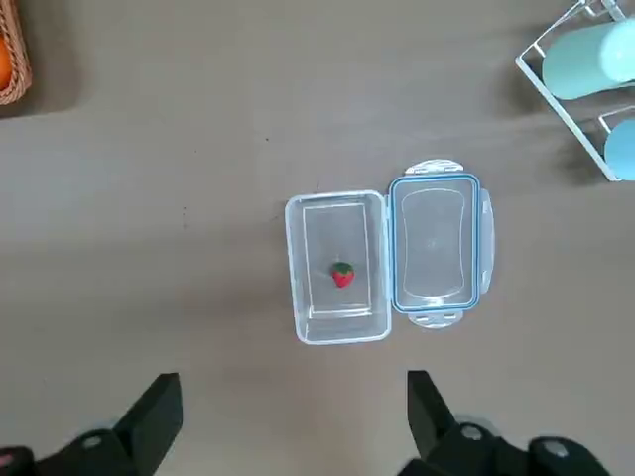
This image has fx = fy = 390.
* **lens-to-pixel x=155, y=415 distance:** 118 millimeters
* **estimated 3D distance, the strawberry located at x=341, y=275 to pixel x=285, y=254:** 91 millimeters
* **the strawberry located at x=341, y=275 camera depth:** 547 millimeters
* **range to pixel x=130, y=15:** 523 millimeters
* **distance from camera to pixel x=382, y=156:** 548 millimeters
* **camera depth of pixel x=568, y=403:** 603 millimeters
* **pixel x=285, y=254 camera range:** 572 millimeters
